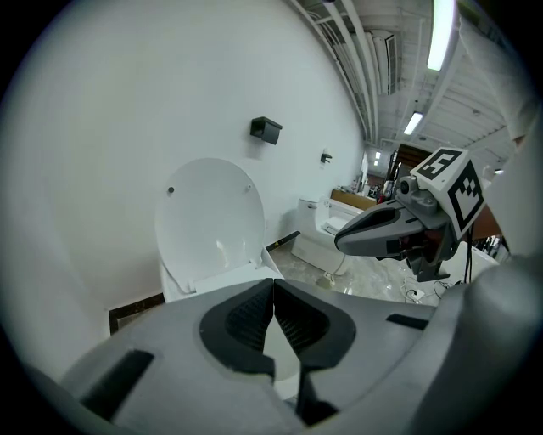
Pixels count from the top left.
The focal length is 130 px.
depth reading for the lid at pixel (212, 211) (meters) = 0.403
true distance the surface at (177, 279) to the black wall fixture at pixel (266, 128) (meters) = 0.838
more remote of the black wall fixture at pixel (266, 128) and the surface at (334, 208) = surface at (334, 208)
